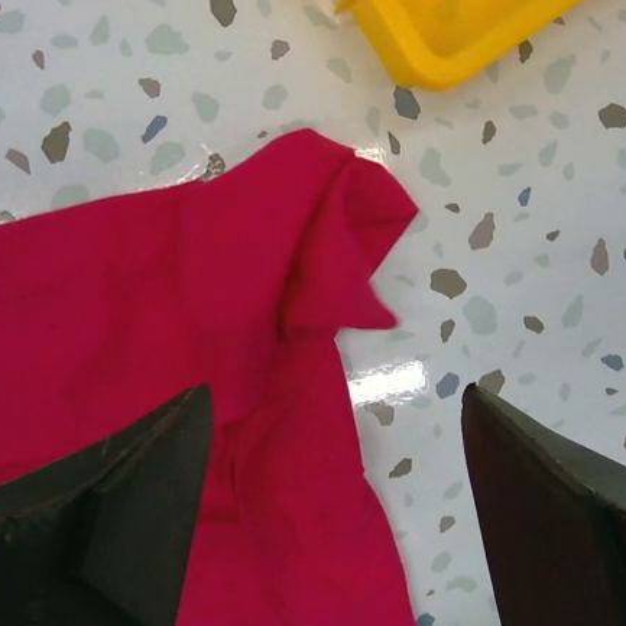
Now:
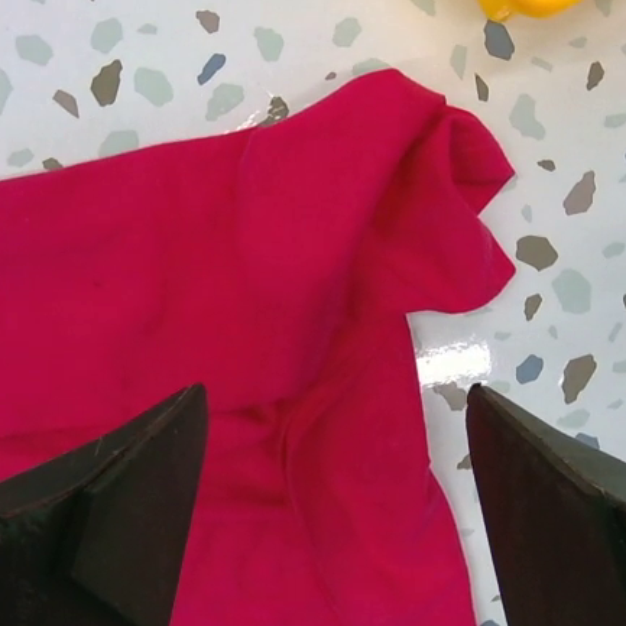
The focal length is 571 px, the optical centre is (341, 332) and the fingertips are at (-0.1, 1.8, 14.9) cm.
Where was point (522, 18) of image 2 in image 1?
[422, 91]
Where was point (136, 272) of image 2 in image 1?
[89, 313]
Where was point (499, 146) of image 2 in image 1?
[406, 192]
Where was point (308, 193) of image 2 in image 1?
[245, 239]
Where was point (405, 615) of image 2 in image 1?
[349, 614]
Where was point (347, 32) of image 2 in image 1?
[275, 97]
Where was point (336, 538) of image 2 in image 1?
[283, 547]
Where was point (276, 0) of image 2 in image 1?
[211, 69]
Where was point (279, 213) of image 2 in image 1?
[220, 258]
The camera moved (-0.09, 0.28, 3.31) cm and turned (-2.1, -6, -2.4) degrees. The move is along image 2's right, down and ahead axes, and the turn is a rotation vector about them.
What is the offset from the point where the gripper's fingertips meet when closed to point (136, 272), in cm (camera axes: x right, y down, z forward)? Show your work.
Same point in image 1: (89, 313)
Lens distortion: small
With the camera's turn undone = (89, 313) rotated by (2.1, 6, 2.4) degrees = (158, 284)
Disparity in x = 158 - 136 = 22 px
Pixels from centre = 158 - 341 = -183 px
Depth = (focal length * move right - pixels from centre * move ahead) / disparity = (571 * (-0.09) - (-183) * 3.31) / 22 = (-51.39 - (-605.73)) / 22 = 554.34 / 22 = 25.2 cm
Right of the camera = (x - centre x) * depth / focal length = (136 - 341) * 25.2 / 571 = -9.0 cm
Down from the camera = (y - centre y) * depth / focal length = (272 - 332) * 25.2 / 571 = -2.6 cm
From the fingertips = (right, down, depth) - fingertips = (-9.0, -2.6, 25.2) - (-0.1, 1.8, 14.9) = (-8.9, -4.4, 10.3) cm
Between the fingers? no
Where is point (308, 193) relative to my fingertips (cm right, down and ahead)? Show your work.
Same point in image 1: (245, 239)
Lens distortion: small
With the camera's turn undone = (245, 239) rotated by (2.1, 6, 2.4) degrees = (310, 216)
Disparity in y = 216 - 193 = 23 px
Pixels from centre = 216 - 332 = -116 px
Depth = (focal length * move down - pixels from centre * move ahead) / disparity = (571 * 0.28 - (-116) * 3.31) / 23 = (159.88 - (-383.96)) / 23 = 543.84 / 23 = 23.6 cm
Right of the camera = (x - centre x) * depth / focal length = (308 - 341) * 23.6 / 571 = -1.4 cm
Down from the camera = (y - centre y) * depth / focal length = (193 - 332) * 23.6 / 571 = -5.7 cm
From the fingertips = (right, down, depth) - fingertips = (-1.4, -5.7, 23.6) - (-0.1, 1.8, 14.9) = (-1.3, -7.5, 8.7) cm
Between the fingers? no
